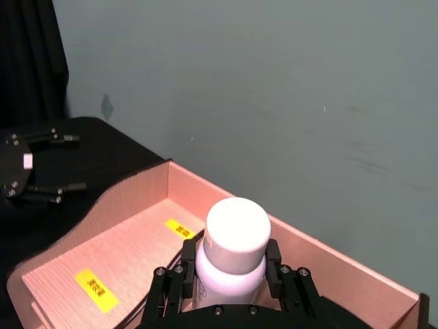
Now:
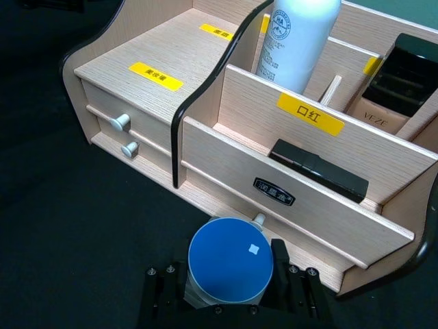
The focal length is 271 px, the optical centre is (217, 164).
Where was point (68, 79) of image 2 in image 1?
[12, 285]
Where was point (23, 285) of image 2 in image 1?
out of view
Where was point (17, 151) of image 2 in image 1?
out of view
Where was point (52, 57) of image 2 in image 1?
[44, 222]
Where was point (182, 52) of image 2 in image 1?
[135, 256]
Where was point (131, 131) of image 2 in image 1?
out of view
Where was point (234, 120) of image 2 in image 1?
out of view
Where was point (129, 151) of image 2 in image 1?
out of view
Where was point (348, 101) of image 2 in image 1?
out of view
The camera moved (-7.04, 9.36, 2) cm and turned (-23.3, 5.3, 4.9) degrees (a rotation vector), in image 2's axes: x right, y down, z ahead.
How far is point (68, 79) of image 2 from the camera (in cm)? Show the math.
In image 1: (12, 285)
Lens distortion: small
Corrected for the turn = (12, 285) rotated by (23.3, -5.3, -4.9) degrees = (1, 189)
Shift in y = 189 - 79 = 110 px
Pixels from centre = 189 - 164 = 25 px
Depth = (focal length * move down - pixels from centre * move ahead) / shift = (271 * 9.36 - 25 * 2) / 110 = (2536.56 - 50) / 110 = 2486.56 / 110 = 22.6 cm
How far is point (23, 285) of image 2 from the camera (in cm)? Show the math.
In image 1: out of view, so can't triangulate
Depth ≈ 19.4 cm
